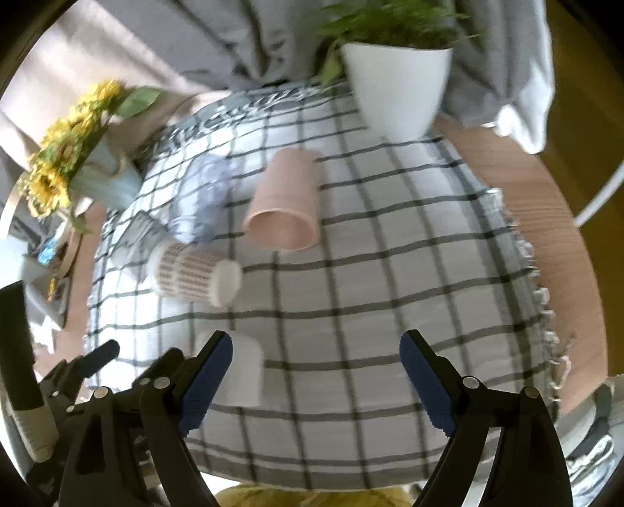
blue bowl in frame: N
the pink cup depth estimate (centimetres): 21.3
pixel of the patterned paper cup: column 191, row 273
